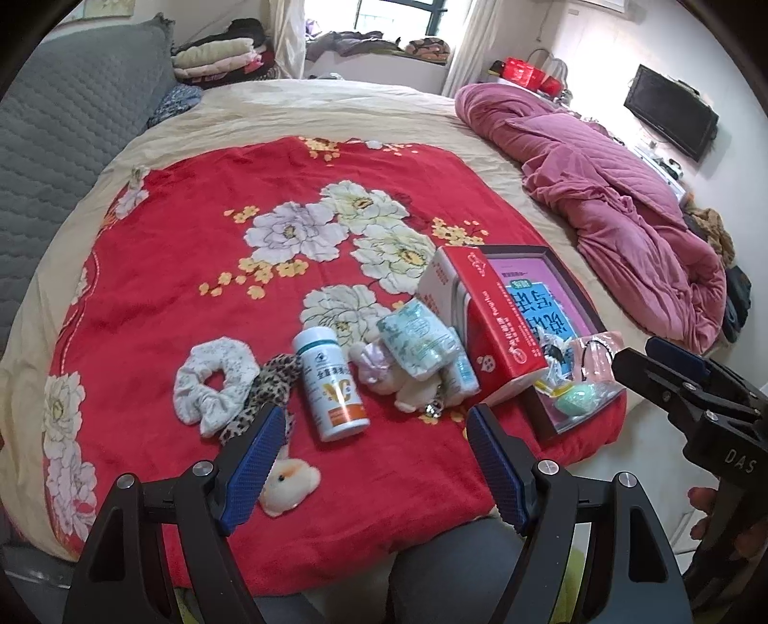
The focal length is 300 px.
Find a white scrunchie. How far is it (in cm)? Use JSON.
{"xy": [196, 402], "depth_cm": 23.8}
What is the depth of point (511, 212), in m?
0.59
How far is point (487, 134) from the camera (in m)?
0.90
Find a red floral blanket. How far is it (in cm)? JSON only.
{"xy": [257, 243], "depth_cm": 40.6}
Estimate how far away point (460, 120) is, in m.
1.05
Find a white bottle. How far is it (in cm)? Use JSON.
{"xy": [340, 416], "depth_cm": 25.0}
